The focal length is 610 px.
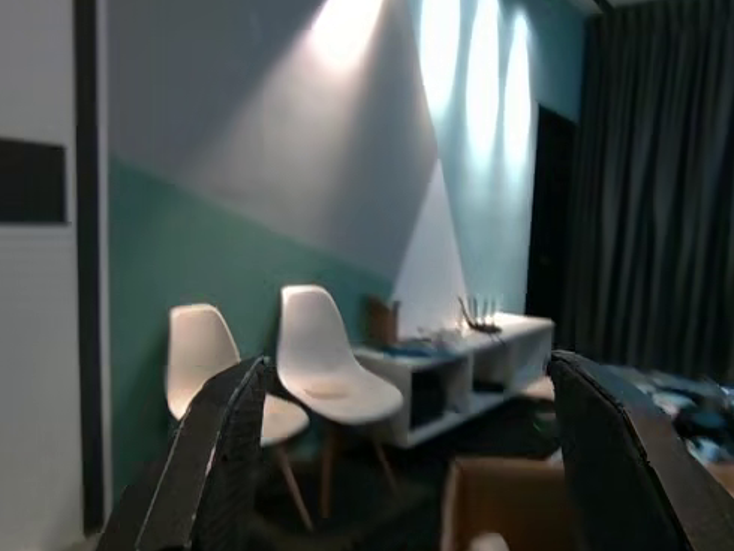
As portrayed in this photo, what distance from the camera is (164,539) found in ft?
0.215

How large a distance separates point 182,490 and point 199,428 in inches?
0.46

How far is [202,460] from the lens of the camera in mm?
77

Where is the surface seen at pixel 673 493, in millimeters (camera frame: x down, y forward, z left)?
(26, 71, -37)

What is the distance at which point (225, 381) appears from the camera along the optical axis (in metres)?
0.103

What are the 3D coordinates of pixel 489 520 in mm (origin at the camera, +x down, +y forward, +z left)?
(191, 466, -95)

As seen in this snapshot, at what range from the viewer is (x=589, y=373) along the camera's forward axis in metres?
0.100

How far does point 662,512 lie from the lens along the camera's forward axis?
74 mm

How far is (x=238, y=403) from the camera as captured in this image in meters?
0.090

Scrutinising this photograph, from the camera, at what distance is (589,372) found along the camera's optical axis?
0.102 m

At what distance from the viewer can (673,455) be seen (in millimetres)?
73

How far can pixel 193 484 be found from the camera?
7.2 centimetres

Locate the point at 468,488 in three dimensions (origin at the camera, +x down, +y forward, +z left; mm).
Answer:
(168, 472, -79)
